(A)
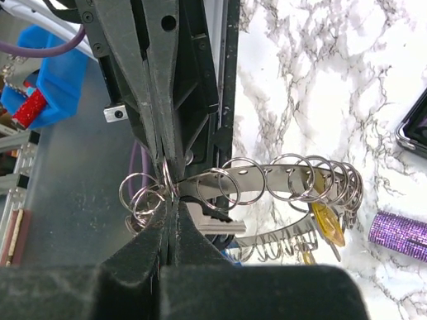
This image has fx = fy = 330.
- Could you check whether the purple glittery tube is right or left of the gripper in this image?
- right
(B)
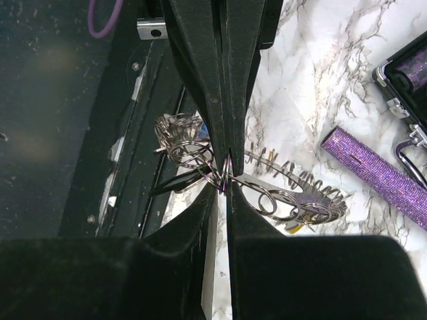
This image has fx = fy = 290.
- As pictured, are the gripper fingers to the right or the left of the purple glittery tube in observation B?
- left
